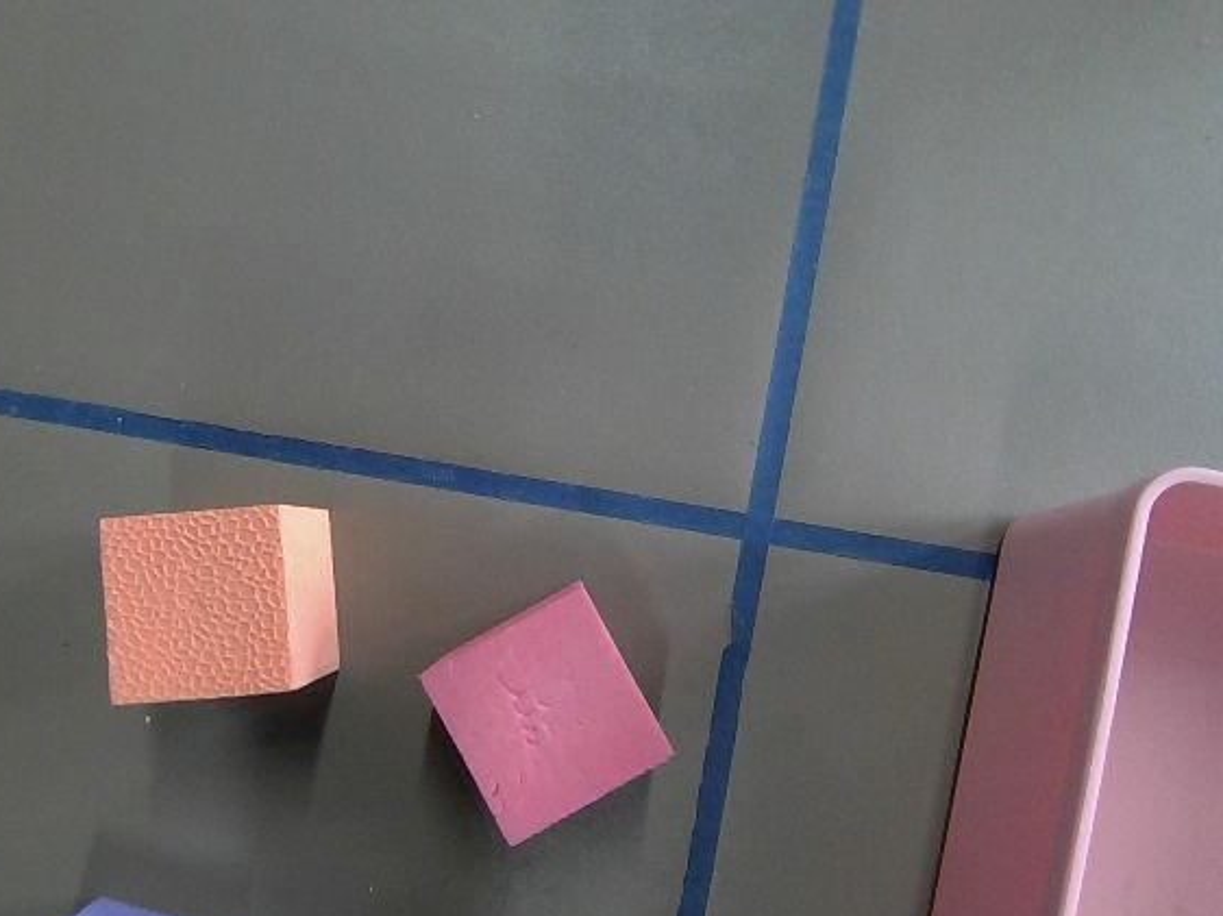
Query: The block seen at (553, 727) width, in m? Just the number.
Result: 0.059
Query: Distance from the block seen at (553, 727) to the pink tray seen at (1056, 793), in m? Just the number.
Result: 0.147
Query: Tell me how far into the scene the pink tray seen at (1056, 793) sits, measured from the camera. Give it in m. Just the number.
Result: 0.288
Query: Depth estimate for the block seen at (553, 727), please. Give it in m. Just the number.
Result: 0.318
